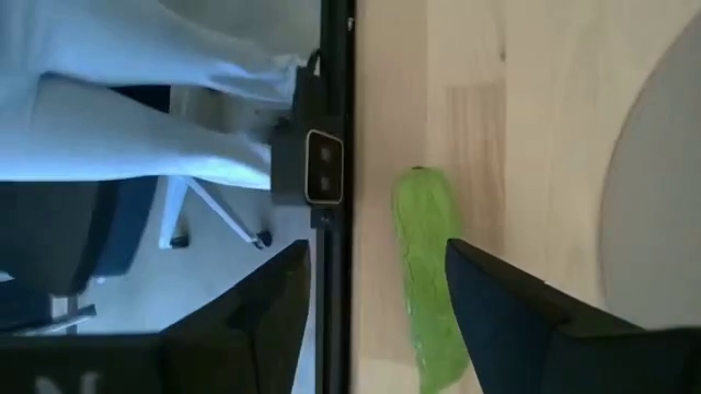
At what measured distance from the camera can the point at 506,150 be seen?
0.199 metres

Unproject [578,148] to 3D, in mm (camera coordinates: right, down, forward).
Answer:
(122, -26, 185)

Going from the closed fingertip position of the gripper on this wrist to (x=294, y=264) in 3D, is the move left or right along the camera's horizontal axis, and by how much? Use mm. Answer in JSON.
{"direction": "left", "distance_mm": 23}

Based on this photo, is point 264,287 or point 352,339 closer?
point 264,287

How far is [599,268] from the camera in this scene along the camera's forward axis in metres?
0.180

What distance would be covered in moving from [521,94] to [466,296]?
14.6cm

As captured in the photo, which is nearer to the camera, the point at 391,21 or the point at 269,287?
the point at 269,287

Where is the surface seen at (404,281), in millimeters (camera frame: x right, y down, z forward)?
(30, 44, 186)

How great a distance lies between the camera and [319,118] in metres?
0.204

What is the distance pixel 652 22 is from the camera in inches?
6.86

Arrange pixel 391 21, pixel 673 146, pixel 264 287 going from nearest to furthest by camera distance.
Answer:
1. pixel 264 287
2. pixel 673 146
3. pixel 391 21

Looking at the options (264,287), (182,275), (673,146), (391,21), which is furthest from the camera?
(182,275)

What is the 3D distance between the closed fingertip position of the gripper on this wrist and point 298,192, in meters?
0.086

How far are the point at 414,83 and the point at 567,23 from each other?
0.086 meters

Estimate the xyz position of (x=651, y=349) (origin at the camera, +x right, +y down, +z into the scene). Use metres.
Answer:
(0.038, 0.019, 0.044)

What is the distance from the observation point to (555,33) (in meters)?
0.190

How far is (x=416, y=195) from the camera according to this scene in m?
0.185

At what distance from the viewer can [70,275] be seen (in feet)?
2.184

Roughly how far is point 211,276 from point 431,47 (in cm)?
108.2

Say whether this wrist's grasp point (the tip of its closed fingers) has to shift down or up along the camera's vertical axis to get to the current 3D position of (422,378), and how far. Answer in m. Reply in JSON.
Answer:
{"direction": "down", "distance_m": 0.075}

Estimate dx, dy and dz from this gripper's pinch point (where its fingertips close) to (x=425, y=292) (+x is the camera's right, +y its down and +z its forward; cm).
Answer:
(2.9, 3.0, 6.9)

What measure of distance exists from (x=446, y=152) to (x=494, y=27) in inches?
2.99

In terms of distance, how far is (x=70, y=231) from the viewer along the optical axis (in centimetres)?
66.1

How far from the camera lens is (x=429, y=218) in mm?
181

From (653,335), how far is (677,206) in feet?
0.562

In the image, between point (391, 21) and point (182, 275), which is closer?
point (391, 21)

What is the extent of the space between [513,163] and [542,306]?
149 millimetres
